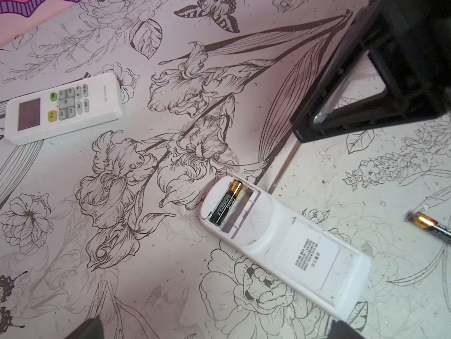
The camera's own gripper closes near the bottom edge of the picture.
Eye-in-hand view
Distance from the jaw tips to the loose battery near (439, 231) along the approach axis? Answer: 10.3 cm.
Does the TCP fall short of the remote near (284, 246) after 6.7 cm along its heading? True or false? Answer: True.
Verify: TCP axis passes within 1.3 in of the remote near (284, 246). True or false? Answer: False.
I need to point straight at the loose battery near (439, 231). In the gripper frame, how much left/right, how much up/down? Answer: Right: 19.5 cm, then down: 2.2 cm.
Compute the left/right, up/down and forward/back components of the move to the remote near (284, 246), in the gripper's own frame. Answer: Right: 6.2 cm, then down: 3.3 cm, then forward: 9.8 cm.
